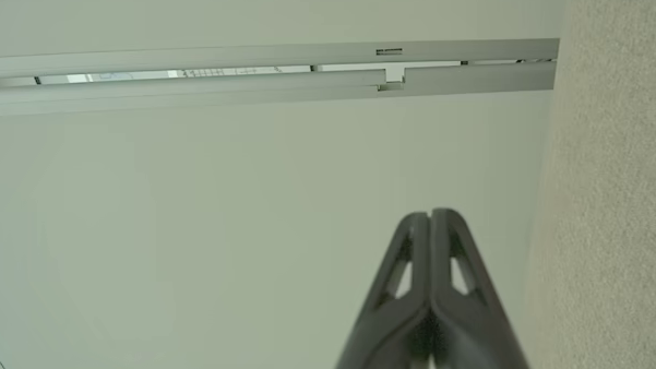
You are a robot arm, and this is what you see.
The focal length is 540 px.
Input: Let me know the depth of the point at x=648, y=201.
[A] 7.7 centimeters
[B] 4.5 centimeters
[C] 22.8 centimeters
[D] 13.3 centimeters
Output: C
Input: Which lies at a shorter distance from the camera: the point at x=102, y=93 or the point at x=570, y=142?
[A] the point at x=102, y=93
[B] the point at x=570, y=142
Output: B
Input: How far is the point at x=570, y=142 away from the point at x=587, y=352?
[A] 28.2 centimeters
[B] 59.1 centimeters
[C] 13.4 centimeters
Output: C
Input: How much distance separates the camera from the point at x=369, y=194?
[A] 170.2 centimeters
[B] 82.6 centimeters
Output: B
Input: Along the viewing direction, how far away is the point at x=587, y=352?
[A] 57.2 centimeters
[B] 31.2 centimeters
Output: B
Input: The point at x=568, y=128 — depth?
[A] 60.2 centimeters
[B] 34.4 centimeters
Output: B
